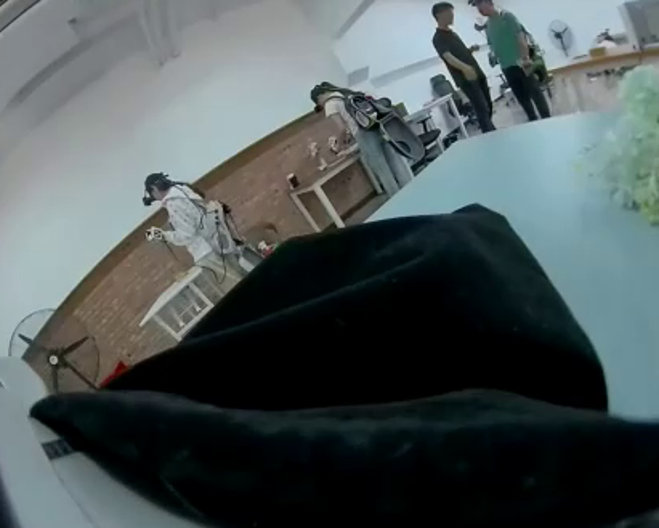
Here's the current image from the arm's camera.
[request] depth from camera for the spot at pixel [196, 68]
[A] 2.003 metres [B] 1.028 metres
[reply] A
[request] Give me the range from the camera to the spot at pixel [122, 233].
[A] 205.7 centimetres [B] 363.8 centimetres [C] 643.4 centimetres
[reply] A
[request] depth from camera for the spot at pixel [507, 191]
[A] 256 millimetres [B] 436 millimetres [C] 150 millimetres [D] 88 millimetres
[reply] A
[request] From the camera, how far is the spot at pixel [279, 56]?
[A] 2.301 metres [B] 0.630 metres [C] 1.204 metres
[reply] A
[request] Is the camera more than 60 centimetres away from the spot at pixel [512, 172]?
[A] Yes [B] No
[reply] B
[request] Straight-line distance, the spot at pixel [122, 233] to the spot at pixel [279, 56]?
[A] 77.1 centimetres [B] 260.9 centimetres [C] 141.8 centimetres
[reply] B
